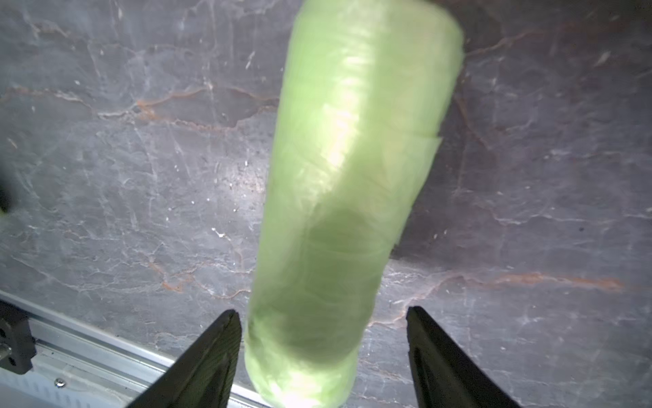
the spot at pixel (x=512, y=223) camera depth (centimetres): 10.5
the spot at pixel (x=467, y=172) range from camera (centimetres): 10.0
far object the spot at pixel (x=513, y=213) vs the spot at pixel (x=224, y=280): spot at pixel (x=224, y=280)
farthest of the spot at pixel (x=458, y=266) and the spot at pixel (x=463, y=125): spot at pixel (x=458, y=266)
